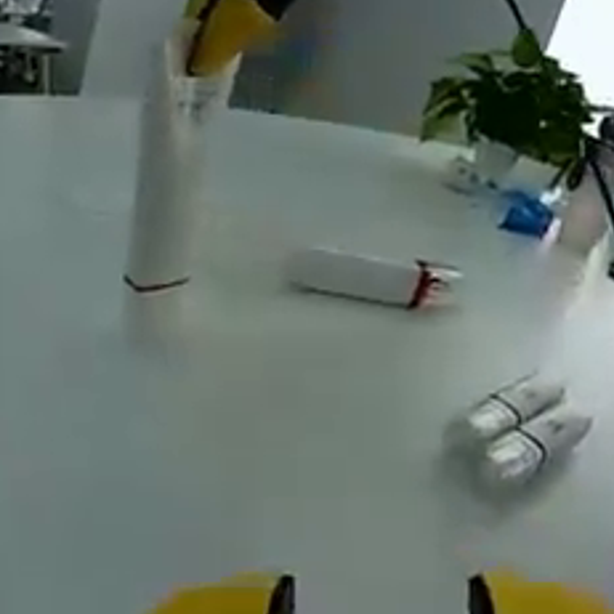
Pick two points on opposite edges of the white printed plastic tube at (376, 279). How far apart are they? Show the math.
Real size ≈ 14.9 cm
Edge pixels: (288, 268), (452, 289)
Apparent size = √((452 - 288)² + (289 - 268)²) = 165 px
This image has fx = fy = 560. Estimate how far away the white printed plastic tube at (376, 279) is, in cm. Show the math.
Distance = focal length · real size / apparent size = 560 · 14.9 / 165 = 50.6 cm
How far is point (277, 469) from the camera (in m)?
0.273
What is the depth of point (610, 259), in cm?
106.1
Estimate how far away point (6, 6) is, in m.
3.371
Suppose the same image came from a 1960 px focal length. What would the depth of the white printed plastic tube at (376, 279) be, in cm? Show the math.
Distance = focal length · real size / apparent size = 1960 · 14.9 / 165 = 177.0 cm
